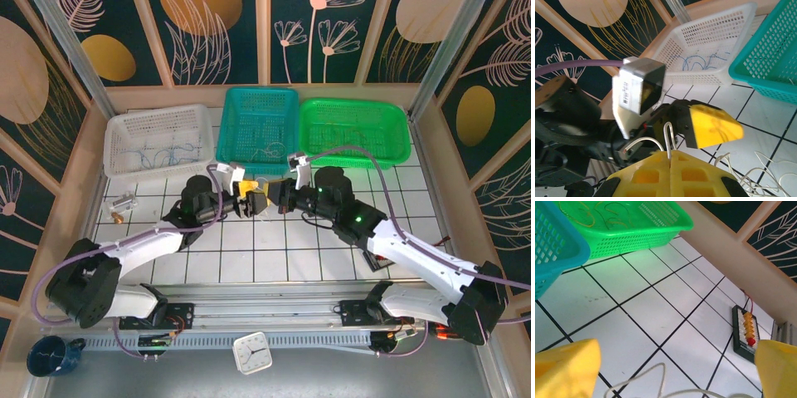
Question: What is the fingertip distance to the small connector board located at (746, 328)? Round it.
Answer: 42cm

